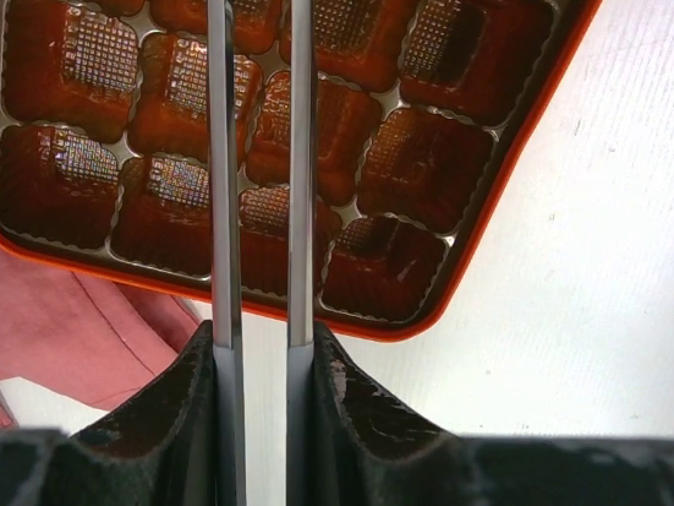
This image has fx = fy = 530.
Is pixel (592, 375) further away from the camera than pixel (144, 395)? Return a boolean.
true
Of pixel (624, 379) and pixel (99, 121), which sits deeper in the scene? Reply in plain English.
Probably pixel (624, 379).
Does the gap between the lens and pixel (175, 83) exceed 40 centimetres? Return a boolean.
false
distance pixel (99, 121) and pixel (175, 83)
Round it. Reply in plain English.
About 3 centimetres, straight-line.
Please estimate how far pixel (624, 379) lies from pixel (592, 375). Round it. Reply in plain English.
I get 2 centimetres.
